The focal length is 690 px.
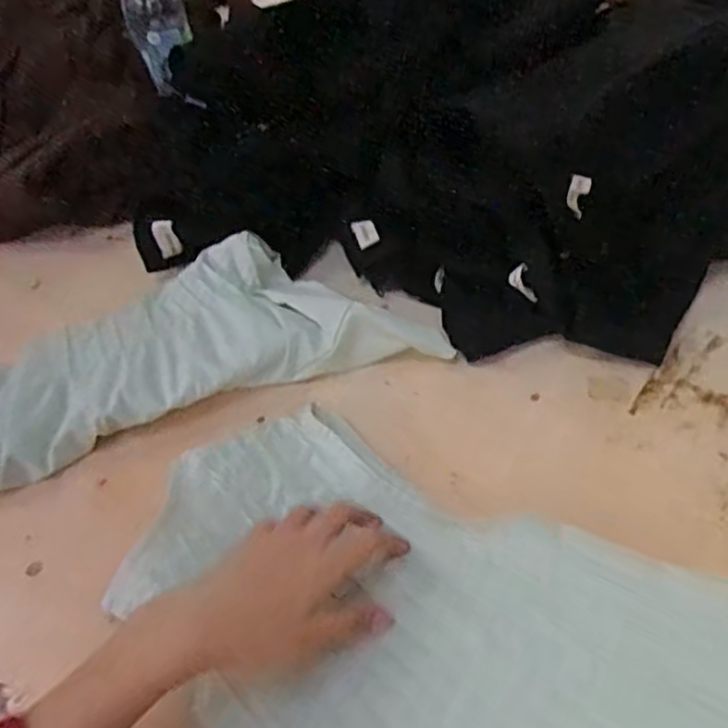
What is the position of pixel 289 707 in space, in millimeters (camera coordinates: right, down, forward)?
(-41, 194, 408)

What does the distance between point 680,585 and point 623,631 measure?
0.045 meters

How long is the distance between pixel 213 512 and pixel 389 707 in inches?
7.06

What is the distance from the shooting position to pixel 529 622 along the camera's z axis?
0.412 m

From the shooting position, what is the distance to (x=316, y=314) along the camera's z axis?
0.600 m

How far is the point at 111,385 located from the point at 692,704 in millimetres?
476

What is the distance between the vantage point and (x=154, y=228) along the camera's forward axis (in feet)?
2.339

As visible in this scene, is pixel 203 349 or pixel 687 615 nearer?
pixel 687 615

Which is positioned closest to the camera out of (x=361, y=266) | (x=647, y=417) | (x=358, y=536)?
(x=358, y=536)

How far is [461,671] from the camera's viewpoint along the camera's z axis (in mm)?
404

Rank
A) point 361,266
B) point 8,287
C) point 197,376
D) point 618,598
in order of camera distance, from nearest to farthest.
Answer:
point 618,598, point 197,376, point 361,266, point 8,287

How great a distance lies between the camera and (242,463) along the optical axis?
528 mm

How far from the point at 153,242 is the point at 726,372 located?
558 millimetres

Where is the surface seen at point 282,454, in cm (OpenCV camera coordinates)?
(-6.1, 6.8, 53.7)

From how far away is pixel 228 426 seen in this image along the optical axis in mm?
596

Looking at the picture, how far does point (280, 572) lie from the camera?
1.327 ft

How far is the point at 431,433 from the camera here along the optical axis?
0.549m

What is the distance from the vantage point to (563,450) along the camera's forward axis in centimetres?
51.5

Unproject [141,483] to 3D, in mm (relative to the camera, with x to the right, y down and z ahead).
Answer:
(-174, 93, 567)

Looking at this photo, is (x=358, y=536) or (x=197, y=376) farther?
(x=197, y=376)

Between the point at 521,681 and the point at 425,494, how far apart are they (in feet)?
0.469

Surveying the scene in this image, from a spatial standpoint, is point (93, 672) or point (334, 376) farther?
point (334, 376)

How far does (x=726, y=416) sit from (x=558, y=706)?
0.858ft
